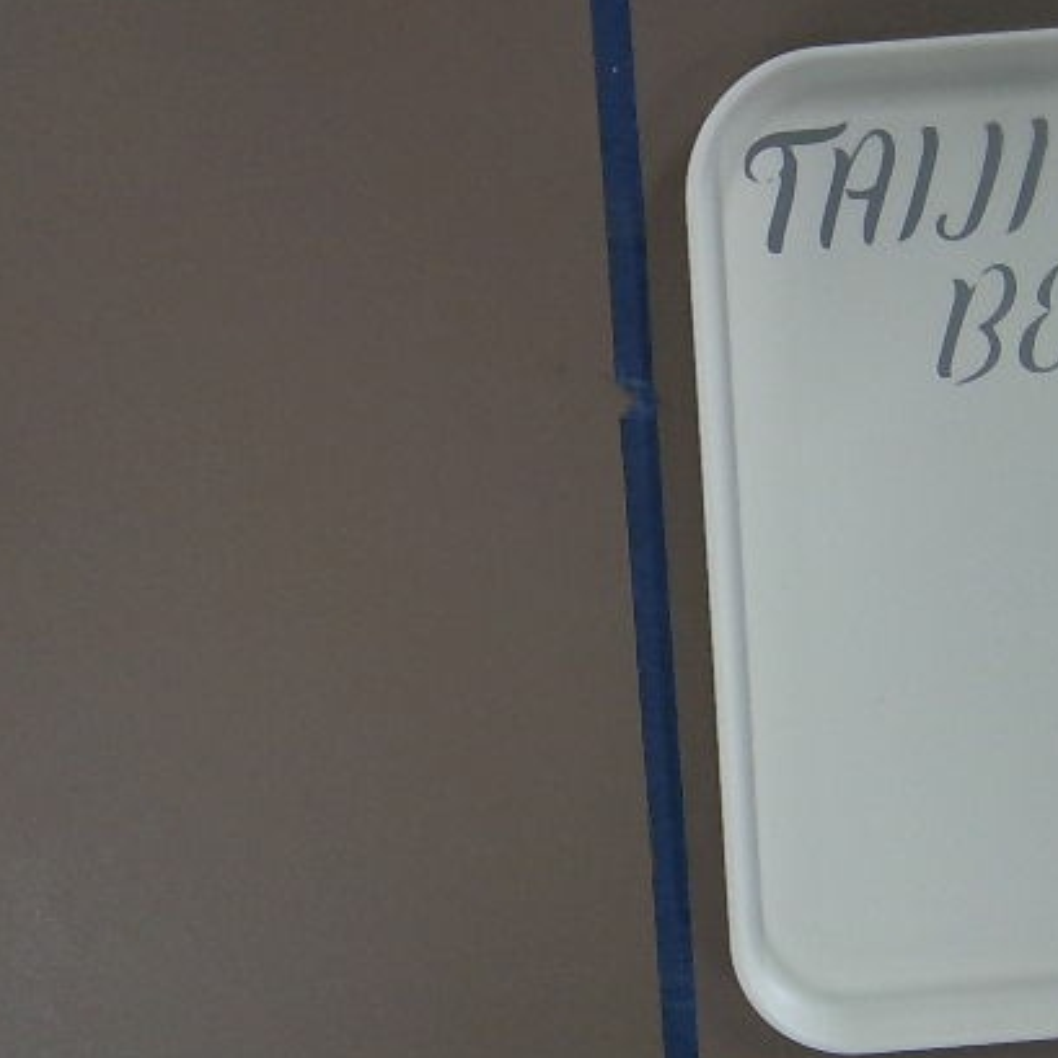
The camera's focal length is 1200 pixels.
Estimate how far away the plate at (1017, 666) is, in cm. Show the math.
True span: about 27.2 cm
Edge pixels: (987, 36), (1046, 1038)
Span in the image = sqrt((1046 - 987)^2 + (1038 - 36)^2) = 1004 px
Distance = focal length * true span / span in the image = 1200 * 27.2 / 1004 = 32.5 cm
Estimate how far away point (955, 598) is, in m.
0.325
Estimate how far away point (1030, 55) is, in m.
0.305
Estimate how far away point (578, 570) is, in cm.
32.6
